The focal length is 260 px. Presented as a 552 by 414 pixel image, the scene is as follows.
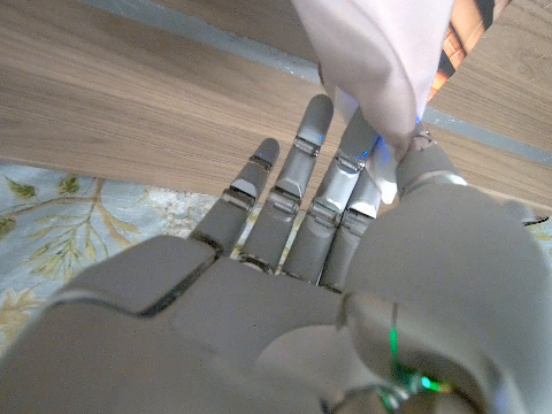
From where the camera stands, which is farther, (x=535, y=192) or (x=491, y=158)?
(x=535, y=192)

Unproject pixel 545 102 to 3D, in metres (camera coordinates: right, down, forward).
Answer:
(0.321, -0.115, 0.261)

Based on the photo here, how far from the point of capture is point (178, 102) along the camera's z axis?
0.298 meters

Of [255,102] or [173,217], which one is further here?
[173,217]

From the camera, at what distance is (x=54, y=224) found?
1.297 ft

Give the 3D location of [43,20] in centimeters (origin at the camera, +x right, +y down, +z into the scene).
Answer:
(-17.9, -13.5, 23.7)

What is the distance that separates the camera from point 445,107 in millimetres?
276

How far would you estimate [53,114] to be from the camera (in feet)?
1.054

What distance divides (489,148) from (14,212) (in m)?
0.654

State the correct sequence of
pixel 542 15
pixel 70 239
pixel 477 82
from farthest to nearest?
pixel 70 239, pixel 477 82, pixel 542 15

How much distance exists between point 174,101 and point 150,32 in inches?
2.64

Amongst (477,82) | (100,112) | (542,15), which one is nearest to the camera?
(542,15)

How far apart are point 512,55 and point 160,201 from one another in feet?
1.575

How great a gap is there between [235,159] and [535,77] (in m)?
0.363

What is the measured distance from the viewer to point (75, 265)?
1.244 feet

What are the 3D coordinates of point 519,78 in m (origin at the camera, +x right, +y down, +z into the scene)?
(0.259, -0.127, 0.239)

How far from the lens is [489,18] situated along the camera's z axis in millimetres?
191

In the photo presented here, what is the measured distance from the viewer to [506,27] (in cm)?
20.1

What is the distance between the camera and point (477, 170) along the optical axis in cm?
37.2

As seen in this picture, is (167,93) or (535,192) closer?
(167,93)

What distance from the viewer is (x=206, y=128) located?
0.326 metres

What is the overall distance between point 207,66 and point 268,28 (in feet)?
0.225

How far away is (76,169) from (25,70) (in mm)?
154
